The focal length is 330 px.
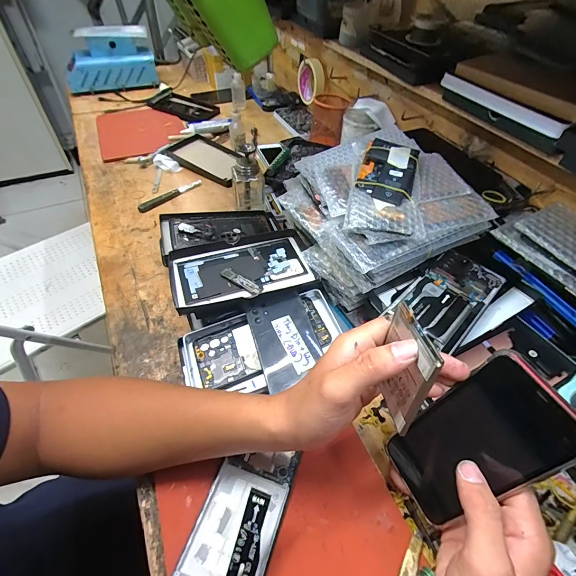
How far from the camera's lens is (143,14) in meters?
1.17

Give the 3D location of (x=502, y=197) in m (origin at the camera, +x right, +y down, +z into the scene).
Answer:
(0.272, -0.115, 0.416)

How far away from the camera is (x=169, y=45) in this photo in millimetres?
1487

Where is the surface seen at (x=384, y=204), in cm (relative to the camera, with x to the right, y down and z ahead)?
(10.6, -9.2, 36.3)

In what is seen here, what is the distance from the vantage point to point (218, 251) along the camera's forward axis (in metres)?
0.46

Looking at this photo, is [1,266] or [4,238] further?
[4,238]

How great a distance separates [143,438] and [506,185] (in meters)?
0.53

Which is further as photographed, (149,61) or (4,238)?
(4,238)

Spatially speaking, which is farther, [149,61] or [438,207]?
[149,61]

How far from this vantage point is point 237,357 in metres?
0.39

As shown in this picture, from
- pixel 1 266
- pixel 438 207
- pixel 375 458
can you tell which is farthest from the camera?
pixel 1 266

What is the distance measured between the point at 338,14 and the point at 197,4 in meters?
0.42

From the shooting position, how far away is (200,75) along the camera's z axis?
3.226 feet

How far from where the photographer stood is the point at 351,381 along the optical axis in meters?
0.22

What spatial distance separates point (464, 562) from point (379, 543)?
0.10 metres

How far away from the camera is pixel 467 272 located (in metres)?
0.39

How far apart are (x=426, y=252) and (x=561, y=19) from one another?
12.07 inches

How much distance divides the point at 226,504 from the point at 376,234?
0.30 m

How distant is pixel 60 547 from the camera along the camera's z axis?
1.348 feet

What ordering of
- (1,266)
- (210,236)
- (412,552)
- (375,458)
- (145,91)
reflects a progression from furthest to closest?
(145,91)
(1,266)
(210,236)
(375,458)
(412,552)

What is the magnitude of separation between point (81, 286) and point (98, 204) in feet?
1.08

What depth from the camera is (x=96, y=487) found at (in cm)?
46.1

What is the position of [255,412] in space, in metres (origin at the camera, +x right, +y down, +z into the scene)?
(-0.026, 0.099, 0.261)
